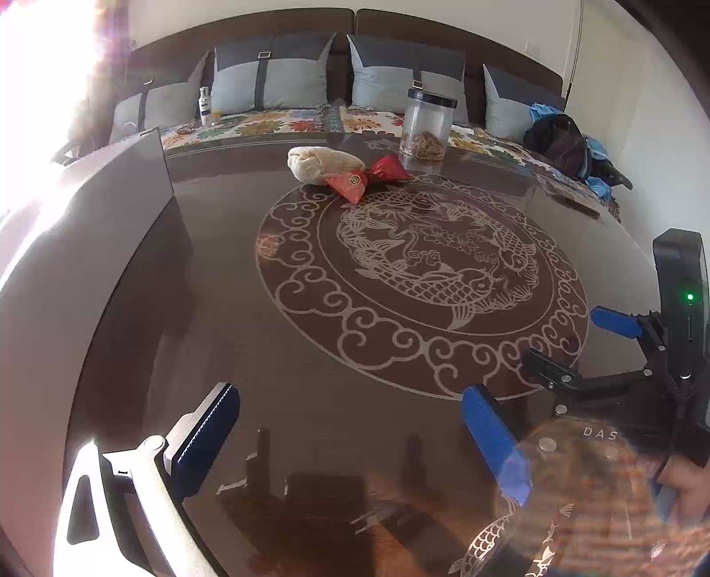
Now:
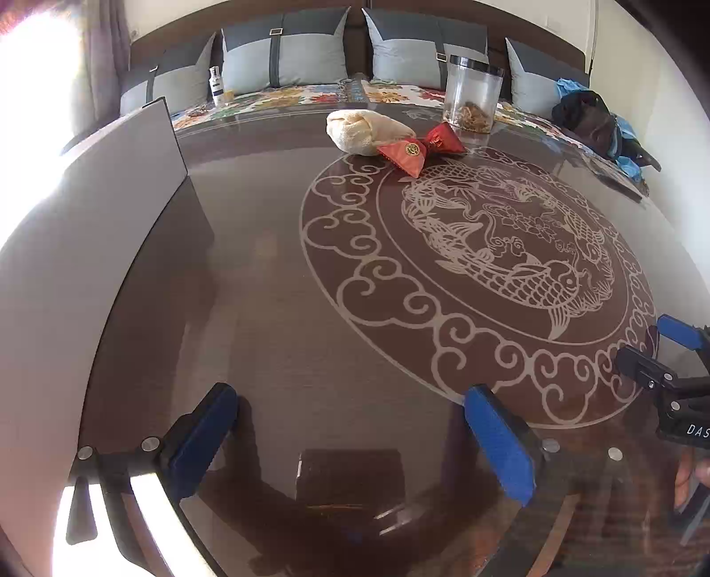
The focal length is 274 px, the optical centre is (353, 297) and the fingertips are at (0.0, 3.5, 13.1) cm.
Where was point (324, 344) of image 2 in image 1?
[261, 325]
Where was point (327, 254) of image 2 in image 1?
[273, 263]
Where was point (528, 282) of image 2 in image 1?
[435, 286]
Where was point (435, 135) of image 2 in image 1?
[378, 166]
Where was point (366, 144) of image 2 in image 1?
[317, 176]
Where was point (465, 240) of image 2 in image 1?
[384, 253]
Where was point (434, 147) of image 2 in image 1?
[376, 177]
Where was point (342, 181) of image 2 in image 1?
[294, 207]
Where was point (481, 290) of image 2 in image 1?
[389, 290]
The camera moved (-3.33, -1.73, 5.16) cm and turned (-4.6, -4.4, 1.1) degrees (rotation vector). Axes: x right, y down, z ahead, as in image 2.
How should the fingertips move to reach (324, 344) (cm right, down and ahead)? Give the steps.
In image 1: (261, 325)
Lens distortion: small
With the camera's turn undone = (261, 325) rotated by (4.6, 4.4, -1.1) degrees = (285, 304)
Shift in y = 304 - 344 = -40 px
Pixels from centre = 304 - 297 = 7 px
Depth = (focal length · move down - pixels from centre · move ahead) / shift = (274 · (-1.73) - 7 · 5.16) / (-40) = (-474.02 - 36.12) / (-40) = -510.14 / (-40) = 12.8 cm
Right of the camera = (x - centre x) · depth / focal length = (324 - 353) · 12.8 / 274 = -1.4 cm
Down from the camera = (y - centre y) · depth / focal length = (344 - 297) · 12.8 / 274 = 2.2 cm
From the fingertips = (right, down, depth) - fingertips = (-1.4, 2.2, 12.8) - (0.0, 3.5, 13.1) = (-1.4, -1.3, -0.3) cm
Between the fingers? maybe
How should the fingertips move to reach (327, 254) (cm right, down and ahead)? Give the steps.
In image 1: (273, 263)
Lens distortion: too large to triangulate
Estimated depth ≈ 16.4 cm
Right of the camera = (x - centre x) · depth / focal length = (327 - 353) · 16.4 / 274 = -1.6 cm
Down from the camera = (y - centre y) · depth / focal length = (254 - 297) · 16.4 / 274 = -2.6 cm
From the fingertips = (right, down, depth) - fingertips = (-1.6, -2.6, 16.4) - (0.0, 3.5, 13.1) = (-1.6, -6.1, 3.3) cm
Between the fingers? no
